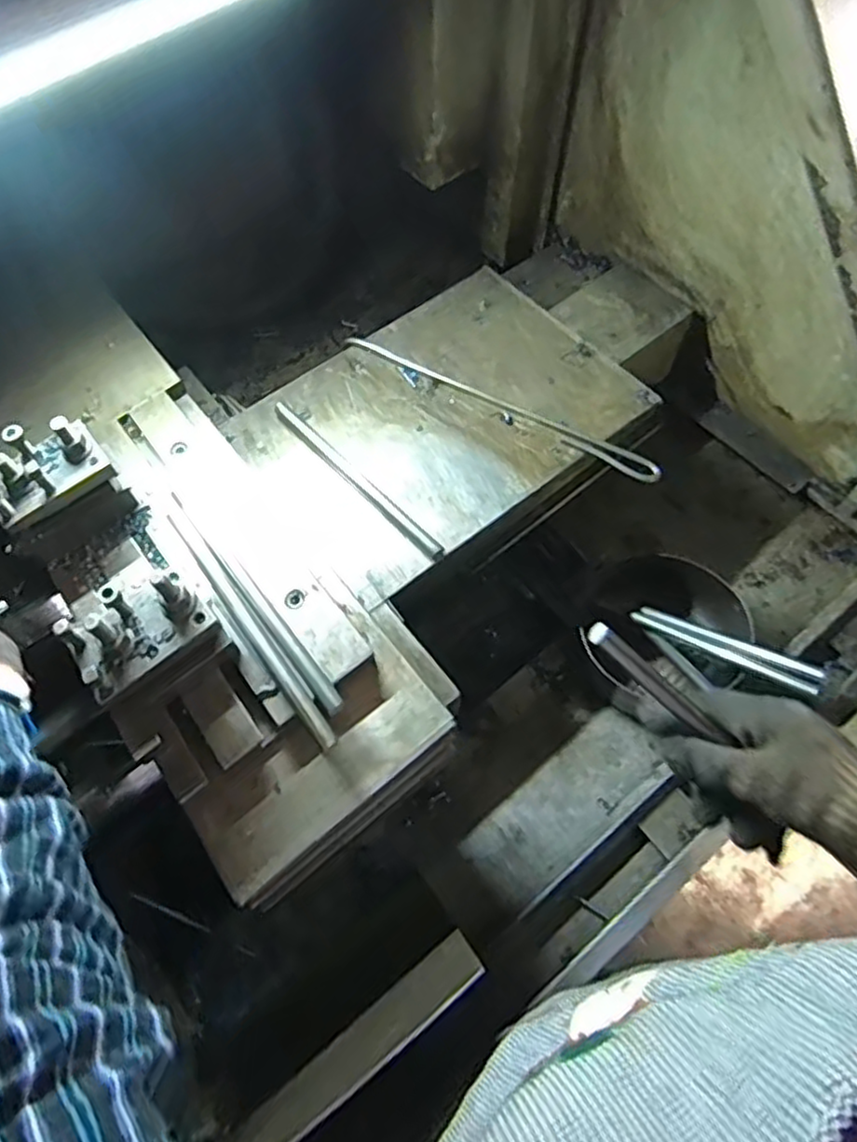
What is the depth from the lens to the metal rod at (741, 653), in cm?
73.4
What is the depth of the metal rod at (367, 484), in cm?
72.6
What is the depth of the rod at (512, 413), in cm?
76.9
